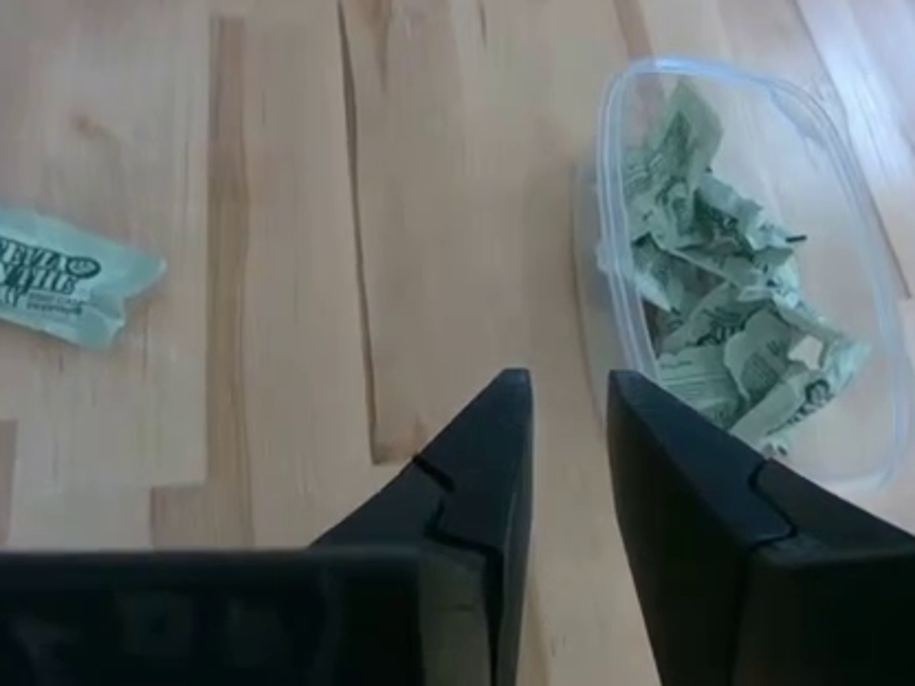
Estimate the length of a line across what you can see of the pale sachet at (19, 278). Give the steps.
Real size ~ 2.9 cm
Endpoints: (6, 319), (40, 216)
Apparent size = sqrt((40 - 6)**2 + (319 - 216)**2) = 108 px
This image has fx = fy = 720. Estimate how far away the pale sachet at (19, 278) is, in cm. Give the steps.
Distance from the camera = focal length * real size / apparent size = 720 * 2.9 / 108 = 19.3 cm
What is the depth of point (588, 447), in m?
0.227
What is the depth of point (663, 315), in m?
0.230
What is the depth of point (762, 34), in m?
0.339
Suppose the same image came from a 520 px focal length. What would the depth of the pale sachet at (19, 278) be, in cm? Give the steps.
Distance from the camera = focal length * real size / apparent size = 520 * 2.9 / 108 = 14.0 cm
